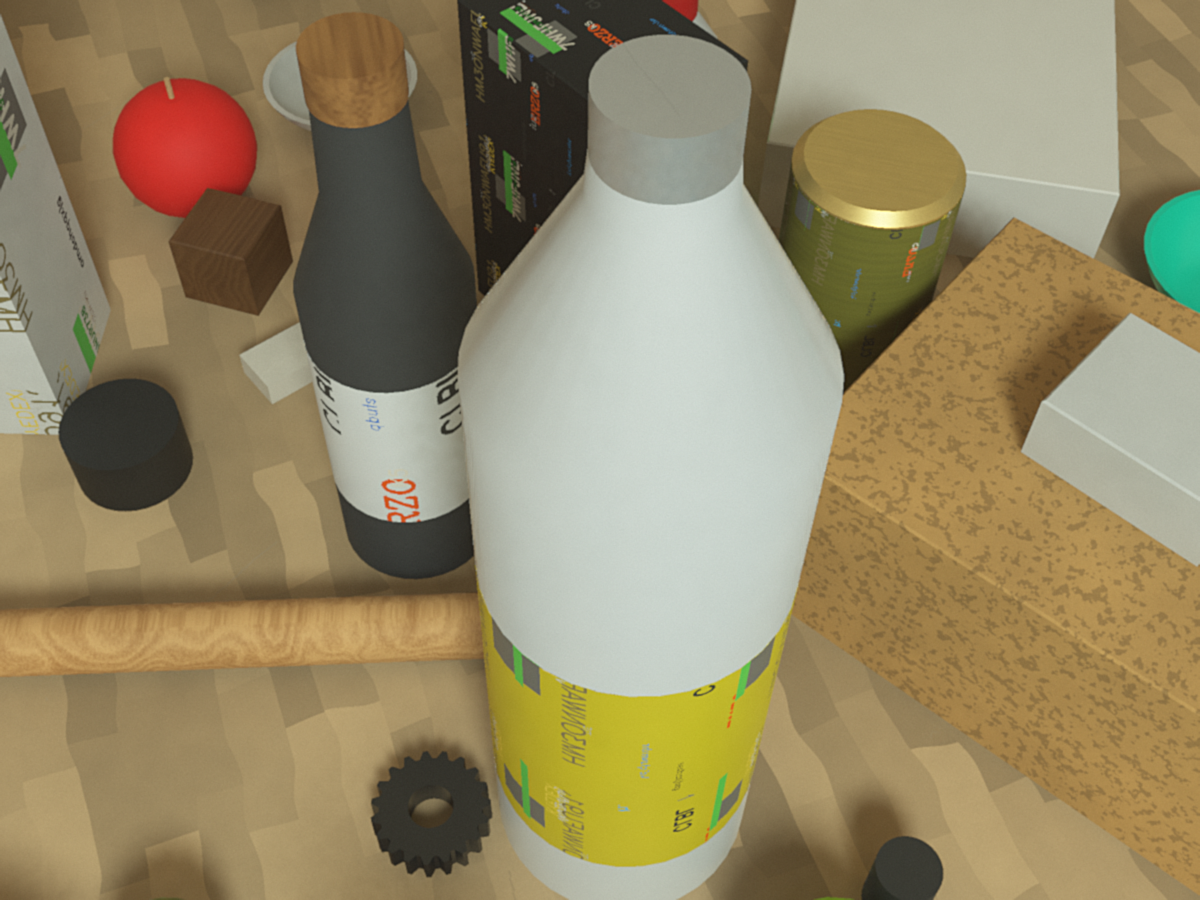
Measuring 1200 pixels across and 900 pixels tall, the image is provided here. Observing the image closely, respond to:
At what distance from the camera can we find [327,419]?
49.9 cm

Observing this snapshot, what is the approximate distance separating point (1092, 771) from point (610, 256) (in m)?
0.304

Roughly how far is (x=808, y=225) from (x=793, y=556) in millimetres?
226

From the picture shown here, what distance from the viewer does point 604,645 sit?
340 mm

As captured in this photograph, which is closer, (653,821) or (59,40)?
(653,821)

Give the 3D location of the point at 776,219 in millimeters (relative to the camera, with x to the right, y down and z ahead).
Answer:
(85, -111, 681)

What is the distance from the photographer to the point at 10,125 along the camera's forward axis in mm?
531

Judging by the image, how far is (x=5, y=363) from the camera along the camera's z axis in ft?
1.852

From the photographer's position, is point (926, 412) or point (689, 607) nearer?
point (689, 607)

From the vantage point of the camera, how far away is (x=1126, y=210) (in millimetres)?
698

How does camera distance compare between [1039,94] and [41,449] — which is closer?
[41,449]

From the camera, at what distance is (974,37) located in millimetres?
696

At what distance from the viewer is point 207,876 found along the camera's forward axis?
0.487 meters

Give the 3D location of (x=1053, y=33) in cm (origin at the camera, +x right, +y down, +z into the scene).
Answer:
(22.3, -20.5, 69.9)

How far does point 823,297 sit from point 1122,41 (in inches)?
13.55

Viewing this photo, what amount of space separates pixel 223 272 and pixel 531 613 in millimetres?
340

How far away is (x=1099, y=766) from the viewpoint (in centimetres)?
48.0
